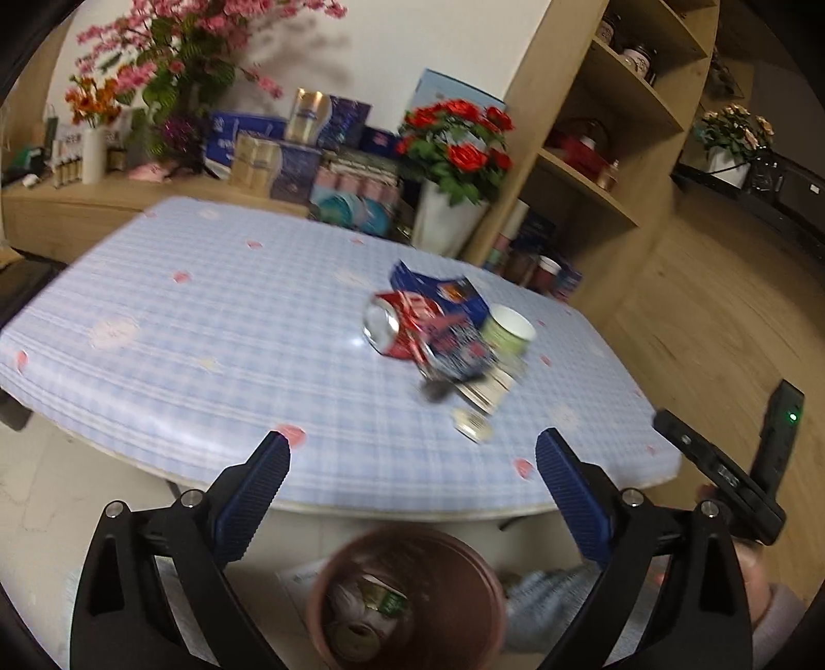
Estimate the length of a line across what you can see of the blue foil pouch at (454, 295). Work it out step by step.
Physical size ≈ 17.6 cm
Opposite edges: (394, 267), (488, 311)
Size in the image = √((488 - 394)² + (311 - 267)²) = 104 px
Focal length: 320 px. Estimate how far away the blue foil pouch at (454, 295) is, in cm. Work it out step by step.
Depth = focal length · physical size / size in the image = 320 · 17.6 / 104 = 54.2 cm
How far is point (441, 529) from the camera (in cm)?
72.6
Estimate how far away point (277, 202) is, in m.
0.764
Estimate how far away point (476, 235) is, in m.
0.802
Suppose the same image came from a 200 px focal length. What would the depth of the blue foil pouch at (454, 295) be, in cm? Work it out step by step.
Depth = focal length · physical size / size in the image = 200 · 17.6 / 104 = 33.8 cm
